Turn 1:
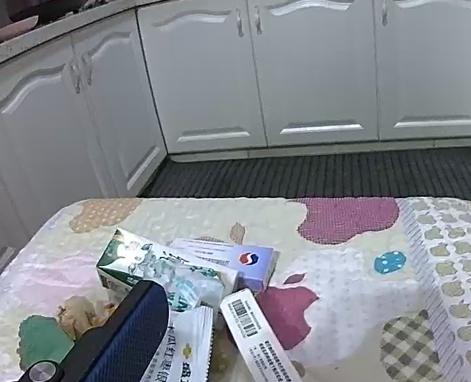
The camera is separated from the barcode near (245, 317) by 1 foot.
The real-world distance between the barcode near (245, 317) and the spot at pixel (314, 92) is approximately 4 feet.
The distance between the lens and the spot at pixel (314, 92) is 5 feet.
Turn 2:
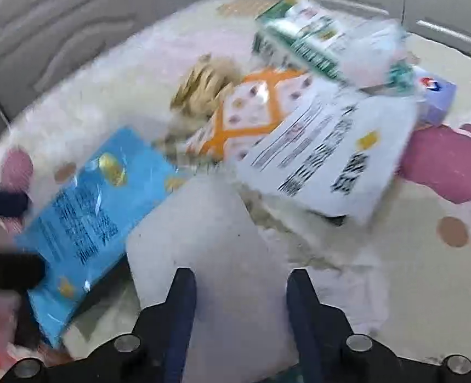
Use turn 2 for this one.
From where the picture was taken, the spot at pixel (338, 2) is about 4 feet away.
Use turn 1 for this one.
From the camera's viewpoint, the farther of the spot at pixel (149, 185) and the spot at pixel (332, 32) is the spot at pixel (149, 185).
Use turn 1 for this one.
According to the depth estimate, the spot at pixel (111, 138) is 5 feet from the camera.
